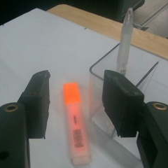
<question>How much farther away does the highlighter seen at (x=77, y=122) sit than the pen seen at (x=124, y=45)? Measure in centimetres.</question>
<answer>4.0 centimeters.</answer>
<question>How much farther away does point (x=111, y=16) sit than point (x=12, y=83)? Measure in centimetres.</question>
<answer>116.9 centimeters.</answer>
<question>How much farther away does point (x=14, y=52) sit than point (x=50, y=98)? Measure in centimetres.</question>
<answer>7.8 centimeters.</answer>
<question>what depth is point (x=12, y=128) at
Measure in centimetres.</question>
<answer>5.7 centimeters.</answer>
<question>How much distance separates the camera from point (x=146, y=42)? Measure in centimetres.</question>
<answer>37.7 centimeters.</answer>
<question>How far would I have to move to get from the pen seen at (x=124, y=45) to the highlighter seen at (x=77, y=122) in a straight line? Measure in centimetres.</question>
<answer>11.3 centimeters.</answer>
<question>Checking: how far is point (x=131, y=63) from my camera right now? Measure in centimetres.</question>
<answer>29.9 centimeters.</answer>
